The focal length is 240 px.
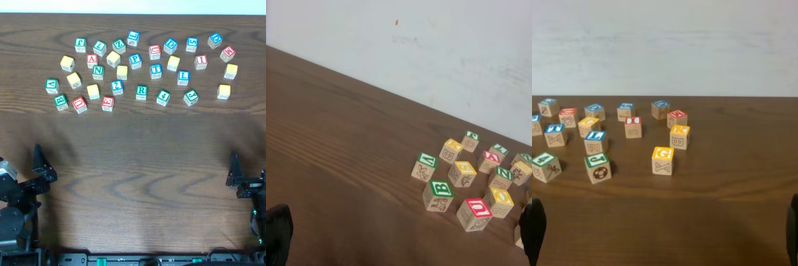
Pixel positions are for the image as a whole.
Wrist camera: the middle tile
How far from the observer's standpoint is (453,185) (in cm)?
38.3

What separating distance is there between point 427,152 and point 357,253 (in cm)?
23.3

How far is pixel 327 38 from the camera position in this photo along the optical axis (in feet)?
2.03

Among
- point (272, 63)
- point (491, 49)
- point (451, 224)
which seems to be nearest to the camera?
point (451, 224)

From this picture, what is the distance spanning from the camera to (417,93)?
0.62 m

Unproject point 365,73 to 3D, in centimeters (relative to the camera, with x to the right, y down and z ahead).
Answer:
(-8.8, -15.7, 63.5)

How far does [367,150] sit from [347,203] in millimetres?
115

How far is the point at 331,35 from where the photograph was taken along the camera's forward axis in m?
0.61

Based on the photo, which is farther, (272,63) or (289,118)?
(272,63)

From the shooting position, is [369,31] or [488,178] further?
[369,31]

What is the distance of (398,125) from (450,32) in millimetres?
248

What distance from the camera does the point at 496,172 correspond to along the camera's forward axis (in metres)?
0.40

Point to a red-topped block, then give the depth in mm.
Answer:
(474,213), 301 mm

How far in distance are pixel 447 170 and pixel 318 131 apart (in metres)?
0.23

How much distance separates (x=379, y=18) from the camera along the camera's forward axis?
0.57 metres

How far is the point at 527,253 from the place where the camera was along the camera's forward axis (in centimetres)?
9.0

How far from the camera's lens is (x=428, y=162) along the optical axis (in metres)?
0.36

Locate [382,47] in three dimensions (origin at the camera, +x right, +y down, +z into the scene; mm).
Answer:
(-41, -211, 594)
